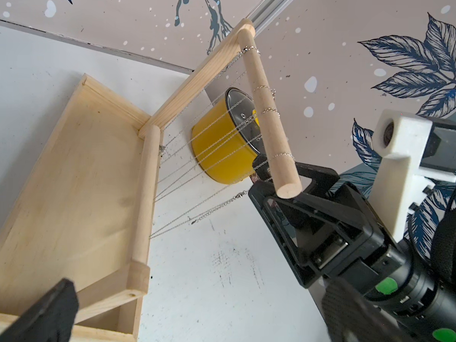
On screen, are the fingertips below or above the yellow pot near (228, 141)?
Below.

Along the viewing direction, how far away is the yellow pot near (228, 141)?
Approximately 479 mm.

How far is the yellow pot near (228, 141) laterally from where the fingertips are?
Right by 54 mm.

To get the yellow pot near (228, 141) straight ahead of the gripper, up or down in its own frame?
Down.

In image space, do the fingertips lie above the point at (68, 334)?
Yes.

